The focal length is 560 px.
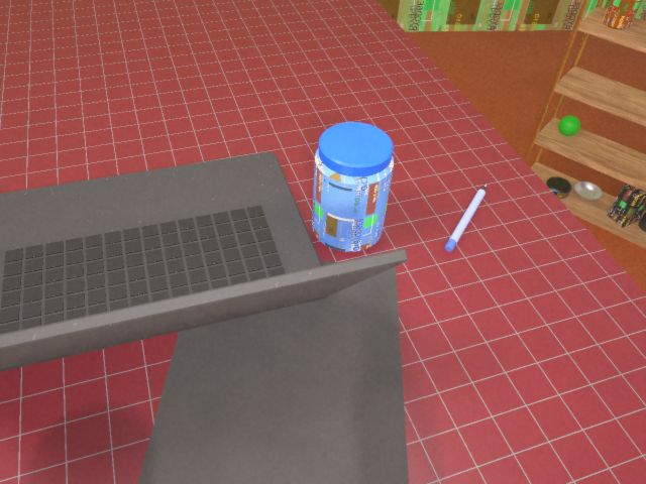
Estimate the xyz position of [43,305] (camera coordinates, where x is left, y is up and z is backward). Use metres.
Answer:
(0.260, -0.059, -0.523)

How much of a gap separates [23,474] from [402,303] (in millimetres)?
354

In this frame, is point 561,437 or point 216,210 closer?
point 561,437

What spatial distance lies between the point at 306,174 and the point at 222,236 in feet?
0.492

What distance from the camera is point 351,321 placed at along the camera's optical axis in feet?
1.773

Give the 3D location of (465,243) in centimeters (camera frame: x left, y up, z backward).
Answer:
(-15.8, -0.2, -62.1)

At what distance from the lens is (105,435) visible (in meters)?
0.453

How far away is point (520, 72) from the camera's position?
254.5 centimetres

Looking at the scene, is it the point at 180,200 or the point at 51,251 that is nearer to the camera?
the point at 51,251

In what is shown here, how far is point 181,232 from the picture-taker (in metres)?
0.594

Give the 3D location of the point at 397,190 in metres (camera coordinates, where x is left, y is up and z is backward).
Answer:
(-0.090, 0.063, -0.678)

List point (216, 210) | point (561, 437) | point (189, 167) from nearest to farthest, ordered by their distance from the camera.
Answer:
point (561, 437), point (216, 210), point (189, 167)

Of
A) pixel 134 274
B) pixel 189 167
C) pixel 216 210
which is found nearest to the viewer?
pixel 134 274

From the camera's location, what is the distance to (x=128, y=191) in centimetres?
63.6

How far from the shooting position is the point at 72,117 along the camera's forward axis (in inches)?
29.55

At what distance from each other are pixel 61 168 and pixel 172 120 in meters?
0.157

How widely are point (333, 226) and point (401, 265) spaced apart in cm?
8.5

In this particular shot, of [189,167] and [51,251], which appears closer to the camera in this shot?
[51,251]

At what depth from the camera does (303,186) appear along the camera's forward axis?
26.58 inches

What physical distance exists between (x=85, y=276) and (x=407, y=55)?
61.5cm

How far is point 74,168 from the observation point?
2.224ft

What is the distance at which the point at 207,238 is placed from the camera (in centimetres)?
59.0

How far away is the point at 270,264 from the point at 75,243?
0.663 feet
